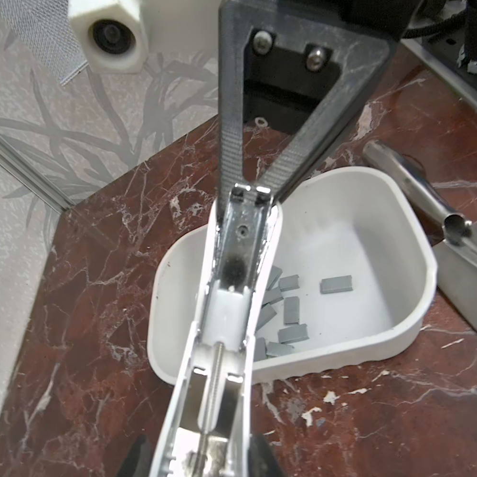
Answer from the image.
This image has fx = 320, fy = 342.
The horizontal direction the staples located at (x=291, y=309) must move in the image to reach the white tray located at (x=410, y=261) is right.
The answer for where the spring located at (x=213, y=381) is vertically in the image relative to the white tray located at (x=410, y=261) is down.
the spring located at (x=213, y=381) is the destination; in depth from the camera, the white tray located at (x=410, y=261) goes closer
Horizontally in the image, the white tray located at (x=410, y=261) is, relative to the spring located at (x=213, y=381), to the right.
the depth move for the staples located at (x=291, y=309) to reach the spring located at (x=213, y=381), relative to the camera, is closer
